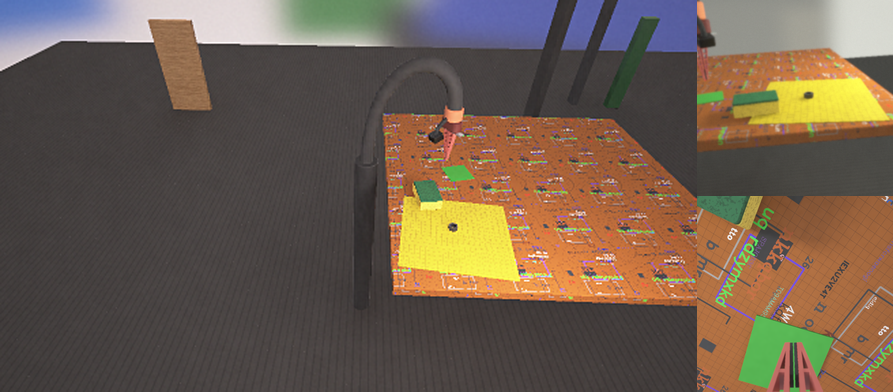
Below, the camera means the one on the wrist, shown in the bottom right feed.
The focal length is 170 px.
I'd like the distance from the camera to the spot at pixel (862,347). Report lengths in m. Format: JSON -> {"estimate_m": 0.194}
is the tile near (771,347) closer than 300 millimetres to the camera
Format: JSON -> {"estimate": true}
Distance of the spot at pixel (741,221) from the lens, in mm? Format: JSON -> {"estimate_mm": 126}
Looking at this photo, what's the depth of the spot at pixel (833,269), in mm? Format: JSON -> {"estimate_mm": 170}
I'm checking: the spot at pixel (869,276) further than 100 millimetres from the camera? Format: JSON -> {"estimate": true}
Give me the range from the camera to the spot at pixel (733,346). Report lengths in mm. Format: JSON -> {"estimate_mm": 191}
